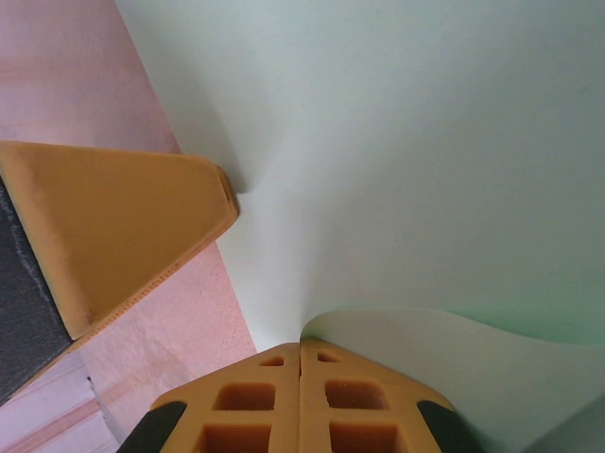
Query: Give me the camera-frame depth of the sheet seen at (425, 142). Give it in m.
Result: 0.053 m
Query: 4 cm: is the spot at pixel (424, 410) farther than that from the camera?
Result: Yes
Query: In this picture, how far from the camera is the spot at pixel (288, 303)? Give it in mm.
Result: 92 mm
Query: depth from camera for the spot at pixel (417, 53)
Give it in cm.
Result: 5.0 cm
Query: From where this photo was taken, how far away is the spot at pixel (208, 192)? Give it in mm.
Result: 81 mm
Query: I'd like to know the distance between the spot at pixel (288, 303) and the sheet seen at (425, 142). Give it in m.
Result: 0.055 m
